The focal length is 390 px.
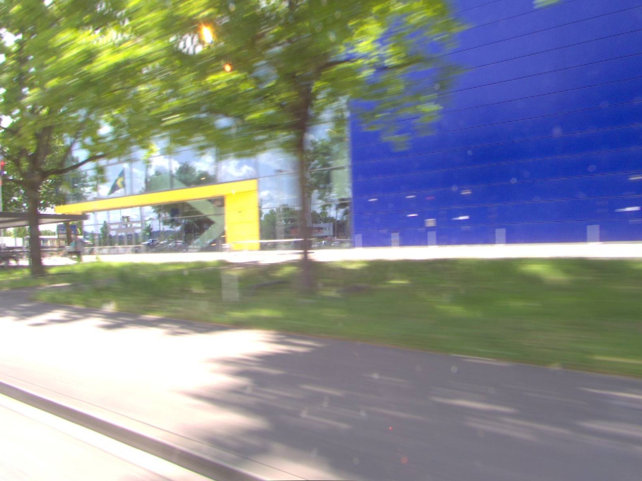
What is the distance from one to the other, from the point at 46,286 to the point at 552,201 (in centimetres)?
2197

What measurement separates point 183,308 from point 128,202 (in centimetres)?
3222

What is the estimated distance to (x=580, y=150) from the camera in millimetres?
19724

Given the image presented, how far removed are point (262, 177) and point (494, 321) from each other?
2431 cm

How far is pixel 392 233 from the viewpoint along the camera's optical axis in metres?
24.1

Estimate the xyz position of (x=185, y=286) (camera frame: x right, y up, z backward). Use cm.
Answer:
(-362, -118, -1040)

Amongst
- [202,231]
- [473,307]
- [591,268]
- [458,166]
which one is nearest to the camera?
[473,307]

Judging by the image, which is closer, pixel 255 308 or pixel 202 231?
pixel 255 308

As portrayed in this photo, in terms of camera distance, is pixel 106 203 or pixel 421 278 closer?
pixel 421 278

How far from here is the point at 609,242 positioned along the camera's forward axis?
19.2 m

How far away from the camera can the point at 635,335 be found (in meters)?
5.07

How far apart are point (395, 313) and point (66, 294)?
8154 millimetres

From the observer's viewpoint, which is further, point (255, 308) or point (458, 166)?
point (458, 166)

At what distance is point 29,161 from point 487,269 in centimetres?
1569

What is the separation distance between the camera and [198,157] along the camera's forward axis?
33.8 feet

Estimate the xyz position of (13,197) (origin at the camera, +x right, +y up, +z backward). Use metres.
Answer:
(-37.83, 5.13, -47.11)

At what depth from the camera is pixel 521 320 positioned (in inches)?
236

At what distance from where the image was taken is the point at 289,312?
277 inches

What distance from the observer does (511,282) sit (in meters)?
8.97

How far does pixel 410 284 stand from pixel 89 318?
7018 mm

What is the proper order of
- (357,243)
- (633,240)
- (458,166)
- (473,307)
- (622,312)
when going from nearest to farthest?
(622,312) → (473,307) → (633,240) → (458,166) → (357,243)

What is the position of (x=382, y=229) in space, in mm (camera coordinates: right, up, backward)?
(3757, 642, -24413)

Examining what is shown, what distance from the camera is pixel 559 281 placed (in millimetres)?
8737
